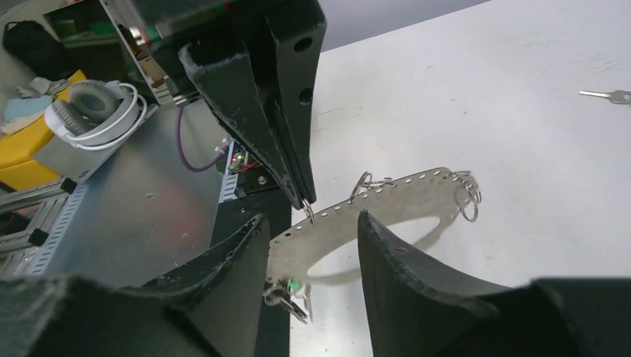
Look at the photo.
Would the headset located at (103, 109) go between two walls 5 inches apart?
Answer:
No.
